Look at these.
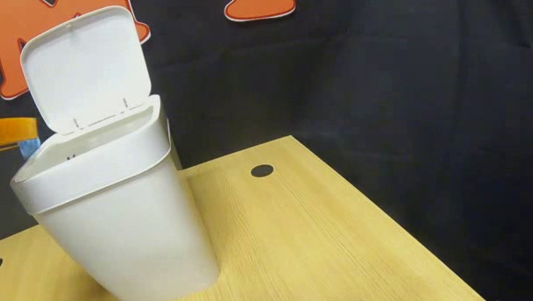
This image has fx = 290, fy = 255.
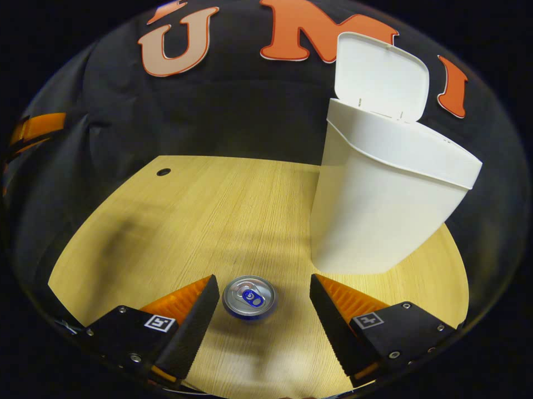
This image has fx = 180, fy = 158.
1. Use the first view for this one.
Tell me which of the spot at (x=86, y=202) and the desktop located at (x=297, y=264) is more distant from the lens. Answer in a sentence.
The more distant is the desktop located at (x=297, y=264).
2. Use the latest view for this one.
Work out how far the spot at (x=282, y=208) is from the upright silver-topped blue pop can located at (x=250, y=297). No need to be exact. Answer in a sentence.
The distance is about 275 mm.
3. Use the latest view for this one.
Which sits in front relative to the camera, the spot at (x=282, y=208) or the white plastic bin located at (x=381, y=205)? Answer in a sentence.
That's the white plastic bin located at (x=381, y=205).
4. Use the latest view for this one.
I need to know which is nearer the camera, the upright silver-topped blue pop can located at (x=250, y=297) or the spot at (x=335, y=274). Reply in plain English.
The upright silver-topped blue pop can located at (x=250, y=297), by the look of it.
